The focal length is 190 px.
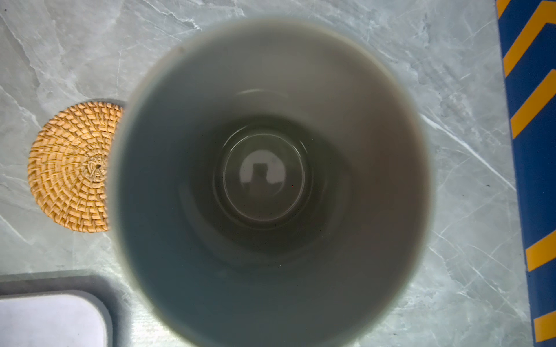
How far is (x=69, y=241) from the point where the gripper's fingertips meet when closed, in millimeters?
190

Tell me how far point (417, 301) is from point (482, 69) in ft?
0.818

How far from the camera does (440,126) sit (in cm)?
21.1

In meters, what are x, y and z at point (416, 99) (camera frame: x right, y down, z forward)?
(0.156, -0.069, 0.210)

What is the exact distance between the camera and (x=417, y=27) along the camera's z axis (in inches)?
8.54

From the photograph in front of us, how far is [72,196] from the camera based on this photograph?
0.168 m

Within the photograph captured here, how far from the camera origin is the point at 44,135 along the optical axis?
0.169m

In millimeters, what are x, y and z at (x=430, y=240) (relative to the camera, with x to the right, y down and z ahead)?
(164, 70, 201)

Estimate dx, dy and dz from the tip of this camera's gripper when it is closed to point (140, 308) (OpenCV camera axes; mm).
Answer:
(-114, 65, 76)

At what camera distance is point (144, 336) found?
0.169 metres

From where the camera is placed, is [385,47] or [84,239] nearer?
[84,239]

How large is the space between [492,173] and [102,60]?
1.352 ft

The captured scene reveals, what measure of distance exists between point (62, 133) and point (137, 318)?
0.541 ft

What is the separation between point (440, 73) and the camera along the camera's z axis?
216mm

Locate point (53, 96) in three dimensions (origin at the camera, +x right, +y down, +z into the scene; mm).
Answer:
(-198, -61, 177)

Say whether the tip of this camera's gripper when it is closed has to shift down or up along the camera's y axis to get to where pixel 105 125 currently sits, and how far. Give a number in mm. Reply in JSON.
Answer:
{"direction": "up", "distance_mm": 86}

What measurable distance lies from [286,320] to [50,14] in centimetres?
30.2

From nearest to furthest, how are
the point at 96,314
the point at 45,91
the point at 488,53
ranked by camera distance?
the point at 96,314
the point at 45,91
the point at 488,53

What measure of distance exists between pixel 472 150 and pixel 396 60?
124 mm

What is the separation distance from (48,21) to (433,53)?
389 millimetres

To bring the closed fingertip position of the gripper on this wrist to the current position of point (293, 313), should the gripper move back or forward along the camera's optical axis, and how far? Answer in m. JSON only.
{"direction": "back", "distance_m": 0.027}

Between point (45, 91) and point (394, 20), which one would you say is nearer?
point (45, 91)

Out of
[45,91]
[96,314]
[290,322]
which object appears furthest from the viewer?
[45,91]

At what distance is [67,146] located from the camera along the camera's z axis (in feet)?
0.558

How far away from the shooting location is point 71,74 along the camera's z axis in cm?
18.0

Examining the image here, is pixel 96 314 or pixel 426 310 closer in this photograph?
pixel 96 314

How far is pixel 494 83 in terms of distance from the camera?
0.221m
